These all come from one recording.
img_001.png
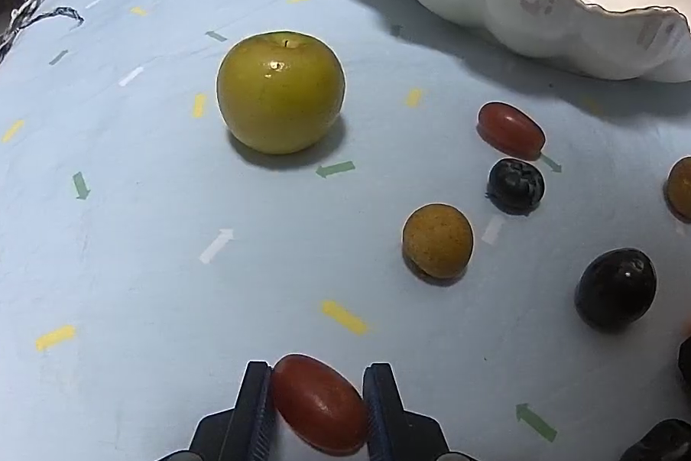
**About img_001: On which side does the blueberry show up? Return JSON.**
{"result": "right"}

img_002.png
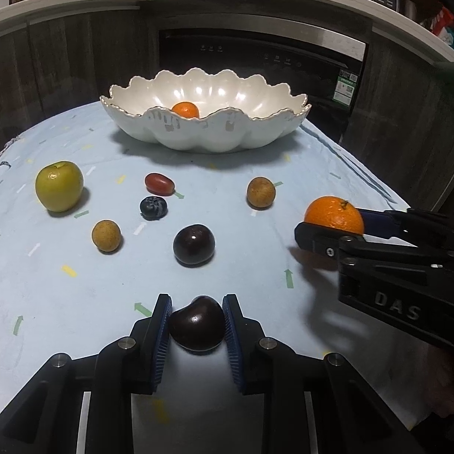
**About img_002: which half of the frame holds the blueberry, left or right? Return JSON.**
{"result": "left"}

